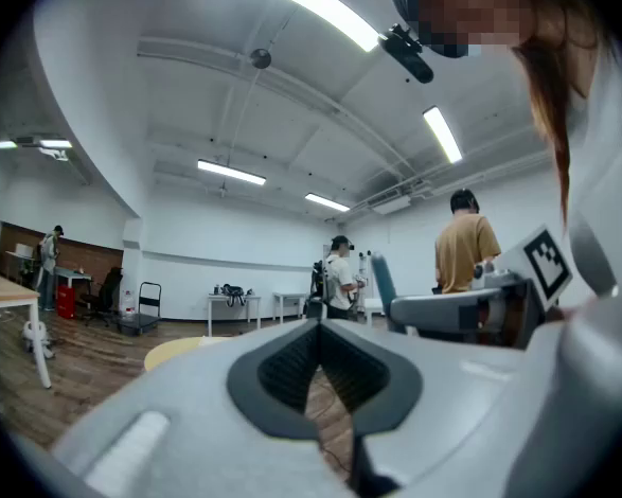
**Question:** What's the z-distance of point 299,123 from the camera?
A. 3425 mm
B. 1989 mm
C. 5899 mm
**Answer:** B

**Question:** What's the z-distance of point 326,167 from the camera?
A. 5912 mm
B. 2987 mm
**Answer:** B

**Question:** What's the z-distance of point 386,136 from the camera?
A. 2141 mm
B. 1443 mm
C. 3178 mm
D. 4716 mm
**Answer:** A

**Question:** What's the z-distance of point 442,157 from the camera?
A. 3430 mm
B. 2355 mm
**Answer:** B

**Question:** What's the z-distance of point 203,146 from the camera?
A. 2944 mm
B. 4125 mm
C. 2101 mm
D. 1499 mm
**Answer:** C

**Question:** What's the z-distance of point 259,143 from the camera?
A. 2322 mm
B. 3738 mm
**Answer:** A

